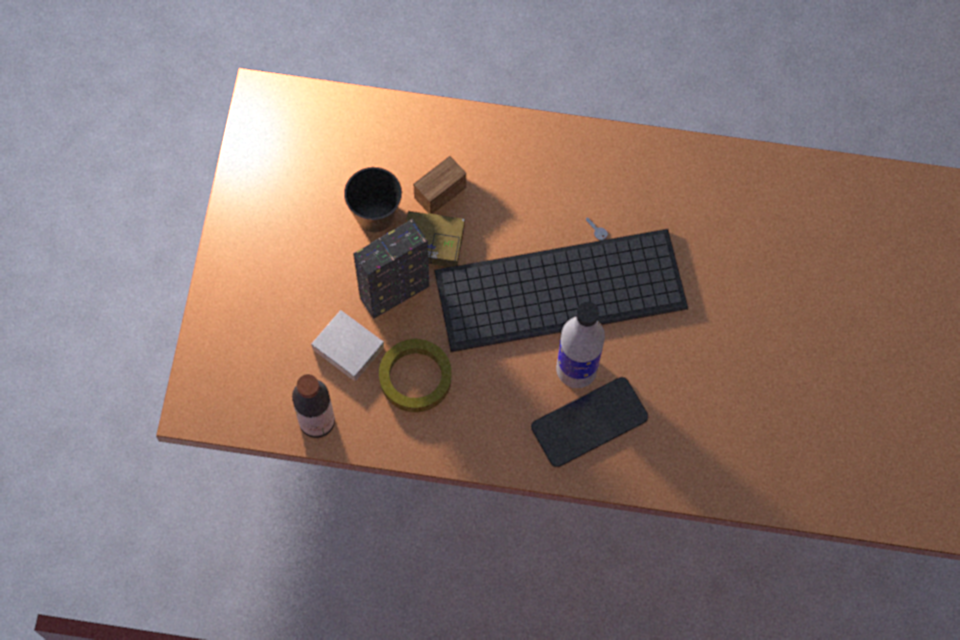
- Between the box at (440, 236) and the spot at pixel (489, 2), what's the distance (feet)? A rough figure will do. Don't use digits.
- Four feet.
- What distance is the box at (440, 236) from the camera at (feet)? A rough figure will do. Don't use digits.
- Eight feet.
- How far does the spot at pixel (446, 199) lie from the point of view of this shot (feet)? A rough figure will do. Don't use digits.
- Eight feet.
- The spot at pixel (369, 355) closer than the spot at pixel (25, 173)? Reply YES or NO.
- YES.
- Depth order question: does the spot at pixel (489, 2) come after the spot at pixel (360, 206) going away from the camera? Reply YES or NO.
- YES.
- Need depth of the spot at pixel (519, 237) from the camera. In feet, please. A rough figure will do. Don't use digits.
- Eight feet.
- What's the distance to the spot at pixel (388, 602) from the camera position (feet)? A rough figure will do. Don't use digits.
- Ten feet.
